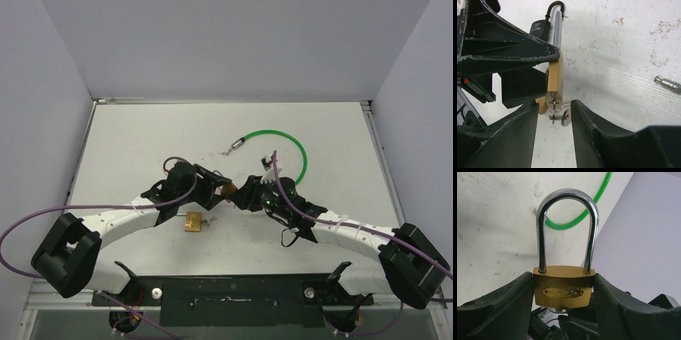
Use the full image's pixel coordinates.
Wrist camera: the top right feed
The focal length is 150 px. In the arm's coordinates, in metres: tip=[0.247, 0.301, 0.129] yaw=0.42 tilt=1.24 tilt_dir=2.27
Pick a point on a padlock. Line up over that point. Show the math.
Padlock: pixel (555, 78)
Where the gripper would land: (554, 102)
Error right in the image ≈ 0.014 m
Error up in the image ≈ 0.017 m
Image right, in the arm's axes = (cos(yaw), sin(yaw)) = (cos(0.42), sin(0.42)) = (0.913, 0.408)
Image up, in the arm's axes = (-sin(yaw), cos(yaw)) = (-0.408, 0.913)
Move = error right × image right + error up × image up = 0.014 × (0.913, 0.408) + 0.017 × (-0.408, 0.913) = (0.006, 0.021) m
Goal = tip + move = (0.247, 0.301) + (0.006, 0.021) = (0.253, 0.322) m
Length of the move = √(0.006² + 0.021²) = 0.022 m
Lined up before the move (within 0.02 m)? 0.022 ≥ 0.02, so no
